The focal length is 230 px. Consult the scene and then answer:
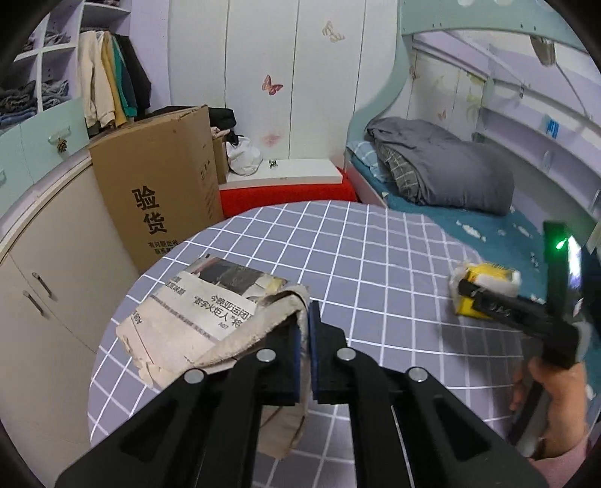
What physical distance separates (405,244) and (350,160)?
1227 mm

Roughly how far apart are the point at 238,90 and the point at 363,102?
773 mm

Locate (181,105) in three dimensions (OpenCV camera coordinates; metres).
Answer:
(-0.726, -0.876, 1.052)

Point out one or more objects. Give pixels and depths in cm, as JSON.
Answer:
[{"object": "red-covered low stand", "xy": [286, 192], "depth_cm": 121.6}, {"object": "grey checked tablecloth", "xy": [376, 263], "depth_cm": 28.7}, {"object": "large brown cardboard box", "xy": [158, 188], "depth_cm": 71.1}]

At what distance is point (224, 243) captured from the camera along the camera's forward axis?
1.008 ft

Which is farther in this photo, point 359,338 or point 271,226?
point 271,226

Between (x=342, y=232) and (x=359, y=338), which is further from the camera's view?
(x=342, y=232)

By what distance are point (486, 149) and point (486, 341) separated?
1.30 meters

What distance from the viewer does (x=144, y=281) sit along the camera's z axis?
246mm

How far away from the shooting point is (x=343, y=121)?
1.31m

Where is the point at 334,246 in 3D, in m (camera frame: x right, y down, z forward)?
(0.044, -0.006, 0.310)

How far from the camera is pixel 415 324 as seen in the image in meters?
0.22

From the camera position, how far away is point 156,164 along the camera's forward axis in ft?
2.12

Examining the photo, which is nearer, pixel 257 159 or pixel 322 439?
pixel 322 439

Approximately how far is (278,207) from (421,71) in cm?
157.1

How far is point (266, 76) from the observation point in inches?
41.35

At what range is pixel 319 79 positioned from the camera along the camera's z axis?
3.617ft

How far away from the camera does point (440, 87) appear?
1.12 m
